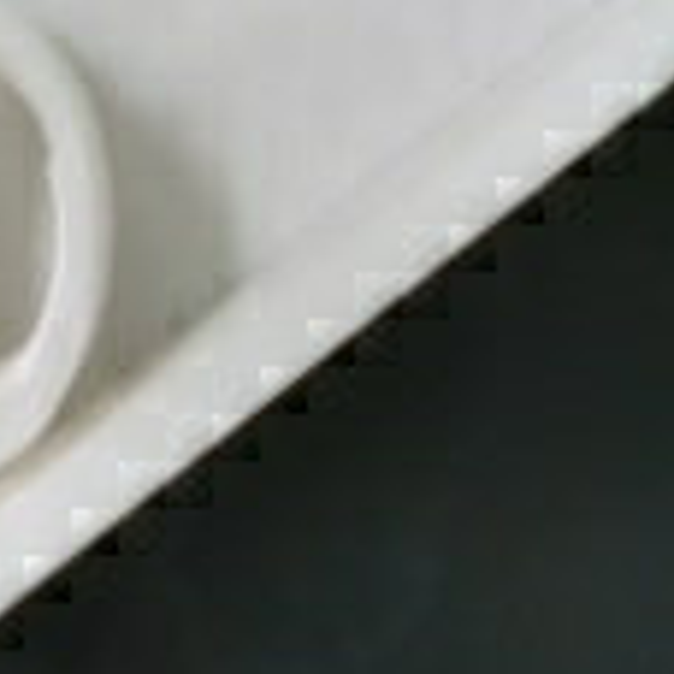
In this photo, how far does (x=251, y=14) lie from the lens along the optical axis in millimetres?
139

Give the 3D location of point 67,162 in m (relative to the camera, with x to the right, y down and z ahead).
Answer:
(-0.032, -0.012, 0.113)

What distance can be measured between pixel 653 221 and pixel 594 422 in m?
0.02

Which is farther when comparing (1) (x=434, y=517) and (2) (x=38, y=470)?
(1) (x=434, y=517)

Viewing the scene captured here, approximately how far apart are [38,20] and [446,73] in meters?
0.06

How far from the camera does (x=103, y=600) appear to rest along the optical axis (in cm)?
14.2

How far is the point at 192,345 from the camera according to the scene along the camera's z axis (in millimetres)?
126

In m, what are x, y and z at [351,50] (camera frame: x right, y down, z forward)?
(0.002, -0.024, 0.142)

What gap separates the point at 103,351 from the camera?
0.14 m

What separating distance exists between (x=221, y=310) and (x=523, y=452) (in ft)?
0.17

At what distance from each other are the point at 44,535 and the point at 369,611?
5.5 centimetres

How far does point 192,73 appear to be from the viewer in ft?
0.45

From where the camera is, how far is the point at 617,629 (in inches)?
6.22

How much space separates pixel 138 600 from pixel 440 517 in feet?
0.16

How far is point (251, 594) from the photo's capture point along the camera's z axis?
5.75 inches

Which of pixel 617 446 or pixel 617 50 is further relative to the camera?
pixel 617 446

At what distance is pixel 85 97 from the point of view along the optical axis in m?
0.13

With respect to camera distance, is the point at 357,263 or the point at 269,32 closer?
the point at 357,263

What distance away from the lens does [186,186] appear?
139 millimetres

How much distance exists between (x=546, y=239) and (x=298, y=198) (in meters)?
0.04

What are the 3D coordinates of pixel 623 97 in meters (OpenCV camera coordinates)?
(0.037, -0.017, 0.121)
